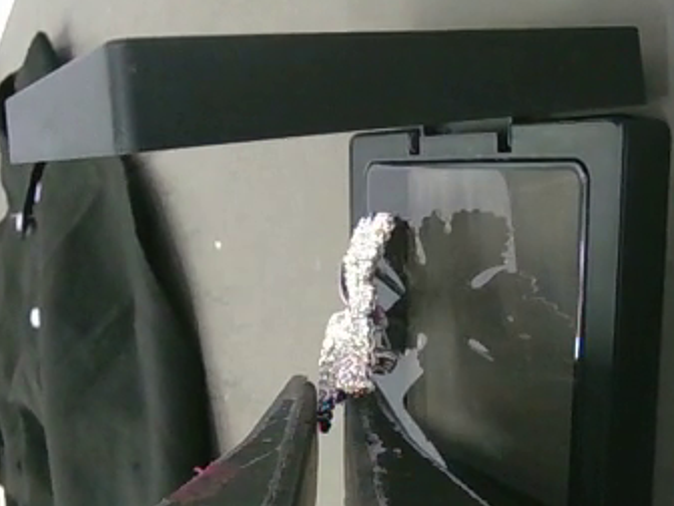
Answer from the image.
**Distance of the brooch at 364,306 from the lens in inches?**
About 5.5 inches.

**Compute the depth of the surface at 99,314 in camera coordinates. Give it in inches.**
About 13.2 inches.

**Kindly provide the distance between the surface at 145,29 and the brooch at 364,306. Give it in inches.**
About 8.4 inches.

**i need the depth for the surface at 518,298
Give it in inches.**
About 4.8 inches.

